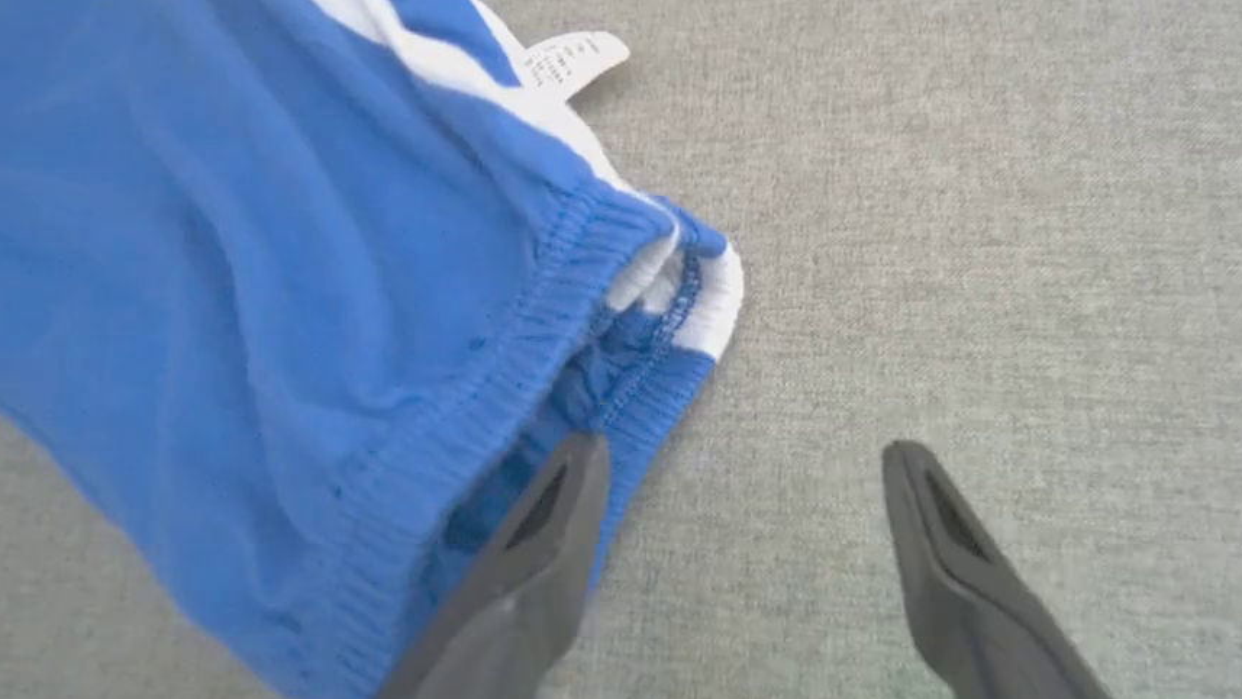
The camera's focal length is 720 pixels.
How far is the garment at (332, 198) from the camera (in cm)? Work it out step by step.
Actual span ≈ 13.9 cm
Endpoints: (69, 473), (501, 23)
Span in pixels = √((501 - 69)² + (473 - 23)²) = 624 px
Distance from the camera = focal length × actual span / span in pixels = 720 × 13.9 / 624 = 16.0 cm
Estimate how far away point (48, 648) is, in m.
0.162
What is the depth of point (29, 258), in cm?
16.6
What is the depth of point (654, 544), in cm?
14.6
